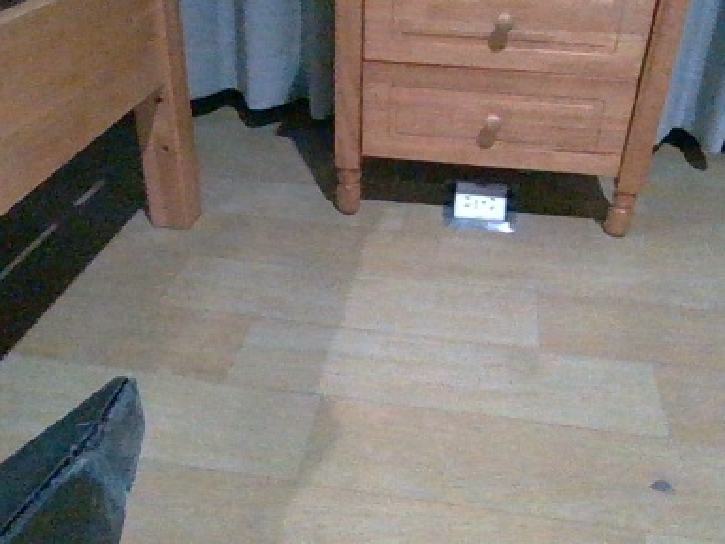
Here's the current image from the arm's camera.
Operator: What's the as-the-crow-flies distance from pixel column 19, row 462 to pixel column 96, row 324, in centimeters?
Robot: Approx. 91.2 cm
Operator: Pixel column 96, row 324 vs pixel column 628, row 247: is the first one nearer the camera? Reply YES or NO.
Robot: YES
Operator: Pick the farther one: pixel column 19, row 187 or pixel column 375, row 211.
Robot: Pixel column 375, row 211
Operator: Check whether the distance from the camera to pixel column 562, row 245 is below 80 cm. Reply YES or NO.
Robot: NO
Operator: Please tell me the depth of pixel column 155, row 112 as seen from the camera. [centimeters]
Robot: Approx. 102.1 cm
